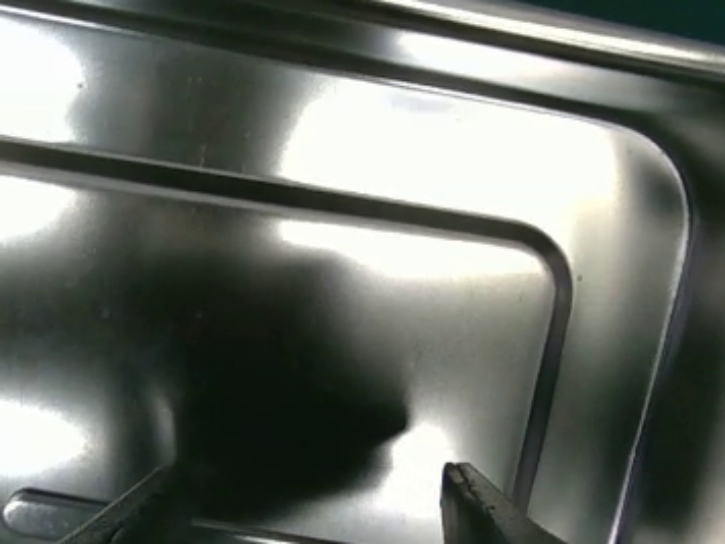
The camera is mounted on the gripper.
The depth of pixel (438, 276) is 16.3 centimetres.
Pixel (369, 540) has a depth from the camera of 16.9 centimetres.
Going straight from pixel (660, 178) to pixel (581, 524) covers 7.9 centimetres.
In camera coordinates, pixel (257, 512) has a depth of 16.1 centimetres.
A string stretched from pixel (666, 418) to pixel (438, 276) would measure 5.9 centimetres.
The scene depth at pixel (677, 314) is 17.2 centimetres.
From the lens, pixel (581, 524) is about 17.7 centimetres away.
